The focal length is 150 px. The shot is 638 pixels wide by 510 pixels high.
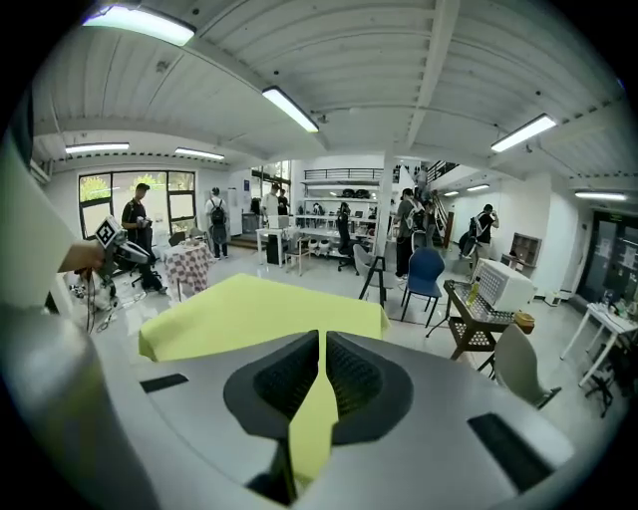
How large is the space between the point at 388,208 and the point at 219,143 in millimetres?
5168

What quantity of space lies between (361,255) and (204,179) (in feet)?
22.750

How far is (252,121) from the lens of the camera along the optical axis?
2696 mm

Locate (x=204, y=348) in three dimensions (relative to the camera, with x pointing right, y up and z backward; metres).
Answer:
(-0.403, -0.321, -0.415)

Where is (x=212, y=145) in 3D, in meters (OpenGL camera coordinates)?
(-3.156, 3.307, -3.371)

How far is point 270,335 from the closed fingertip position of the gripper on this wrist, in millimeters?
519

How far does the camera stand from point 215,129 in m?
2.748

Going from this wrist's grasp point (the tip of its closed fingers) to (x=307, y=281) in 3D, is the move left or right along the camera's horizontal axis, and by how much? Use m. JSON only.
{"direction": "left", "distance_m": 0.242}

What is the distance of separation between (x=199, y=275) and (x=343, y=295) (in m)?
2.491

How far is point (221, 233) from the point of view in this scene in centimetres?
423.5

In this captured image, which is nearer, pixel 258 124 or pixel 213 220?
pixel 258 124

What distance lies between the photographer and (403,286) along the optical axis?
3003 mm

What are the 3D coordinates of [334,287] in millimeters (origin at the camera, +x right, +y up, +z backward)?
(296, -593, -2950)

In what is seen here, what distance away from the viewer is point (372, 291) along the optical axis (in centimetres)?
282.0

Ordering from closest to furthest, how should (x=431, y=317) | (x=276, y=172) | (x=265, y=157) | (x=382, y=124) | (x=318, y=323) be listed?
(x=318, y=323) → (x=431, y=317) → (x=382, y=124) → (x=265, y=157) → (x=276, y=172)

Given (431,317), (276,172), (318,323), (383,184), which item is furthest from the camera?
(276,172)

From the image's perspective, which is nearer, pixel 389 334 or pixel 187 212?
pixel 389 334

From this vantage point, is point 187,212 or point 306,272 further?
point 187,212

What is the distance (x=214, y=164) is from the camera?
5.251 meters

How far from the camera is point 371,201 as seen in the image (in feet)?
12.506

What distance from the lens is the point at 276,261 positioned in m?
4.051

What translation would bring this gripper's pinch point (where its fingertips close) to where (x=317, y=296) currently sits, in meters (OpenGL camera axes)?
(-0.003, -0.162, -0.714)

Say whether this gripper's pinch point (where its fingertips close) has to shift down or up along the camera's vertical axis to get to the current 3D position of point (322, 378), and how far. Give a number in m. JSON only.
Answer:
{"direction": "down", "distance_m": 0.299}

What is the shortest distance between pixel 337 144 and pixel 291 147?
1550 mm

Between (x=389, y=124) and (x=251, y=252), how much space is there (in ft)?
18.208

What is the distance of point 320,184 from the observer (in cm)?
449.8

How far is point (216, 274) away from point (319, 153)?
4.707m
